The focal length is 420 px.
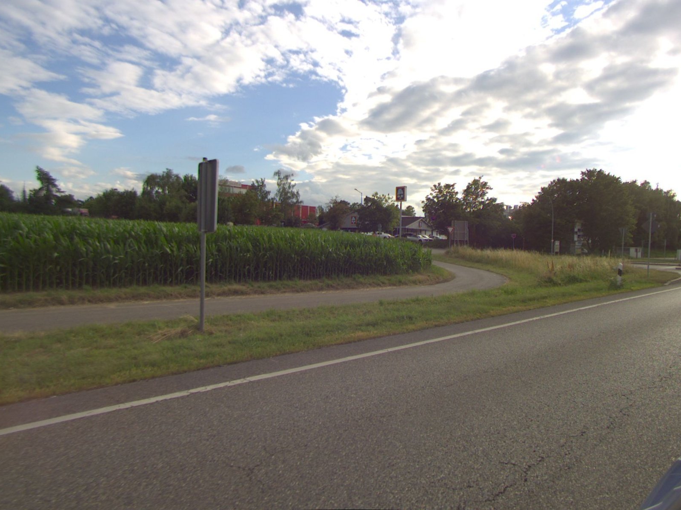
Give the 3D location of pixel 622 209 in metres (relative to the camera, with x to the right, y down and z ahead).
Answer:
(41.32, -6.44, 60.75)

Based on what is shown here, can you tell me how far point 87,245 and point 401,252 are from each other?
1390 centimetres

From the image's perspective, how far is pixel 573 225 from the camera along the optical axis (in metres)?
58.9

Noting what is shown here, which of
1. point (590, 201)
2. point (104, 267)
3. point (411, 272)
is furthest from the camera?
point (590, 201)

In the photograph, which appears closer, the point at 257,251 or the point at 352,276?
the point at 257,251

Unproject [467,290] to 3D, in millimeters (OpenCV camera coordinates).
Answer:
(4945, 1327, 16210)

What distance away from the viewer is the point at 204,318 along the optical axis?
9436mm

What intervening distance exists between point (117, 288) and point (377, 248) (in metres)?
11.6

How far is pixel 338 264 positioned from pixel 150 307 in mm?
8689

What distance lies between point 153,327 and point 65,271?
5.37 m

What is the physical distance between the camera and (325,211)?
78.0 metres

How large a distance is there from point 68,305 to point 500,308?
10.7m

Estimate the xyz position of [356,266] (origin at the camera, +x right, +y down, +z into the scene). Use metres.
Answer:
(0.74, 0.51, 18.80)

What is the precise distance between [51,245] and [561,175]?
68038 mm

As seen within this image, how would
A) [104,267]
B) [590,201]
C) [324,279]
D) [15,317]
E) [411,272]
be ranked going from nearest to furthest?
[15,317]
[104,267]
[324,279]
[411,272]
[590,201]

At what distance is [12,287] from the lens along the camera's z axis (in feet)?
38.2

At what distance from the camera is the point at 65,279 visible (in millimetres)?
12091

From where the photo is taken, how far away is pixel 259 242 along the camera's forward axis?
16.2 m

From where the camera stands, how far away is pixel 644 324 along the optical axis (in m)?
8.32

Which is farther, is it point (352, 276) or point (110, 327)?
point (352, 276)

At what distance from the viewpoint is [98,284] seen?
43.5ft

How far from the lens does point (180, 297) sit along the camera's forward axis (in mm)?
12494

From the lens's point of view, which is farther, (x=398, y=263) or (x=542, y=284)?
(x=398, y=263)
